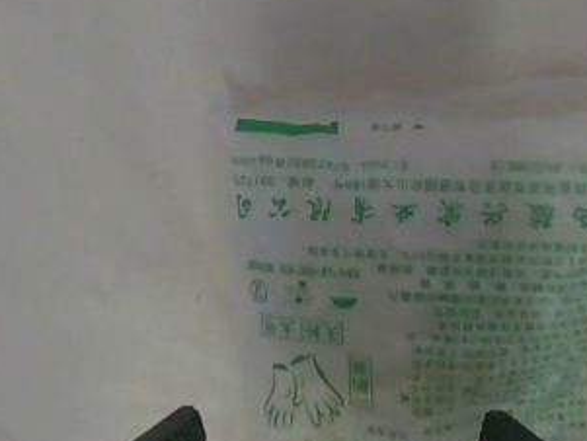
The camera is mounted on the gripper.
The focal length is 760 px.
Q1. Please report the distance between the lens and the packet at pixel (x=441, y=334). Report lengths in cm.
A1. about 14.0 centimeters

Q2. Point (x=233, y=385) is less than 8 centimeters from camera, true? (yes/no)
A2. no

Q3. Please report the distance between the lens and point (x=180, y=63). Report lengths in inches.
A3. about 6.4 inches

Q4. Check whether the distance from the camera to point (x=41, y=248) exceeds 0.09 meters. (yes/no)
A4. yes

